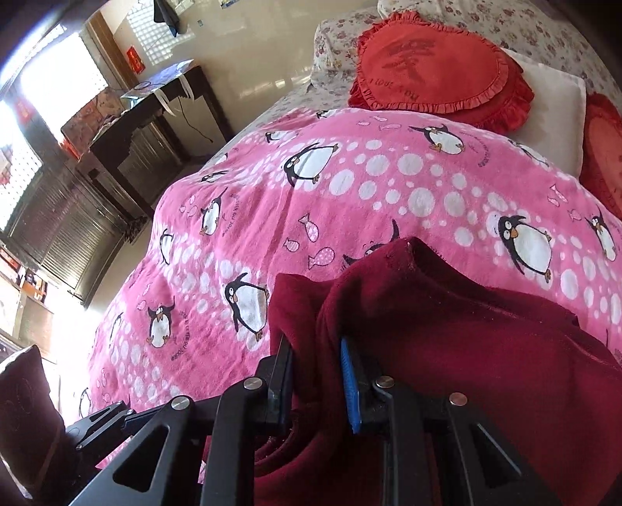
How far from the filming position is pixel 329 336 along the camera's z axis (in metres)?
0.106

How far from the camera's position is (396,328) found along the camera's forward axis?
11.0cm

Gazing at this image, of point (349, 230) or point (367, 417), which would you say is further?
point (349, 230)

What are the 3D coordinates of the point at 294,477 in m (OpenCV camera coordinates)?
(-0.007, 0.082, 0.072)

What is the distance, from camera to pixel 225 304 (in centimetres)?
20.4

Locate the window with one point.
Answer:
(14, 165)

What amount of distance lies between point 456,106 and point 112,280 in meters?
2.090

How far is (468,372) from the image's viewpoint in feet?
0.308

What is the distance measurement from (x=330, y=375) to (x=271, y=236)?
12.5cm

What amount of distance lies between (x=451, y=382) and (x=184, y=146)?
242.3 cm

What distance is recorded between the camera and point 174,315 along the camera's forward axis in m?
0.219

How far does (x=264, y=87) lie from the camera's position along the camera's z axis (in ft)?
3.296

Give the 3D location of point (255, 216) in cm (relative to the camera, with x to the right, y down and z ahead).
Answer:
(-5.0, -5.3, 20.3)

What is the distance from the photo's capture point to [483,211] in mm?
135

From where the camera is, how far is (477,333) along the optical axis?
0.099m

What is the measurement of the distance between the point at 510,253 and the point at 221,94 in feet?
5.566

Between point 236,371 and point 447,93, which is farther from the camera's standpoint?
point 447,93

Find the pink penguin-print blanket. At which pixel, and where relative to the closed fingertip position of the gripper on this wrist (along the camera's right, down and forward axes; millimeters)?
[350,187], offset (27, -103, 40)

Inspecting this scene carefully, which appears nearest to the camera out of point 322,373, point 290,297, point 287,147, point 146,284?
point 322,373
